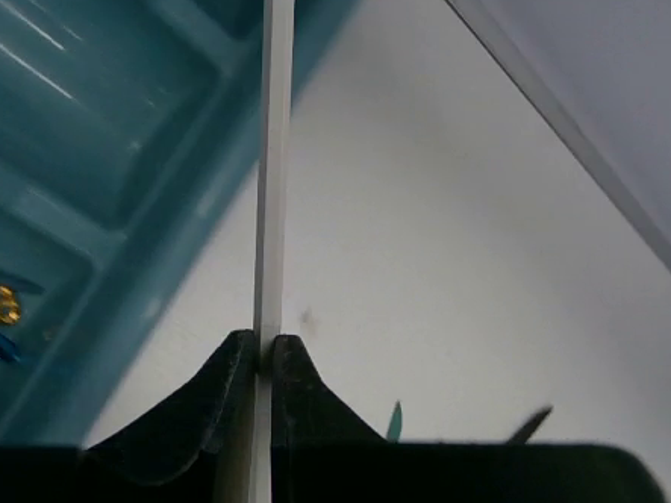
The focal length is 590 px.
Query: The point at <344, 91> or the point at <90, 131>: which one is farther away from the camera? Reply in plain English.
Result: Looking at the point at <344, 91> and the point at <90, 131>, the one further back is the point at <344, 91>.
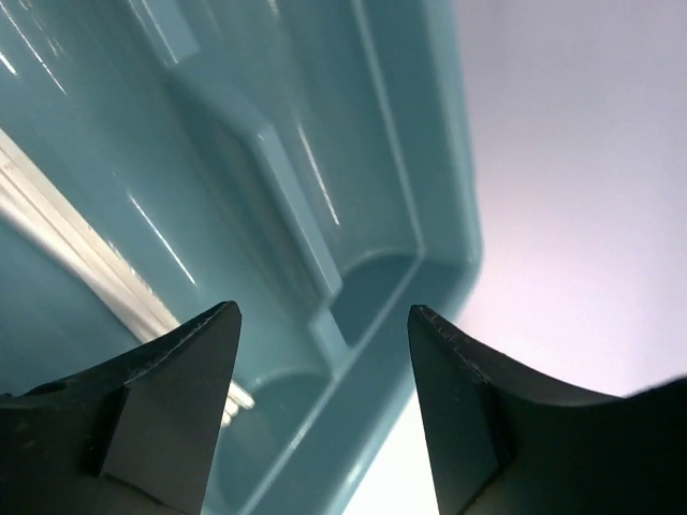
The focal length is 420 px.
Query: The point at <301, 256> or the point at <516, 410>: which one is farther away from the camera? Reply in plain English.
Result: Looking at the point at <301, 256> and the point at <516, 410>, the one further back is the point at <301, 256>.
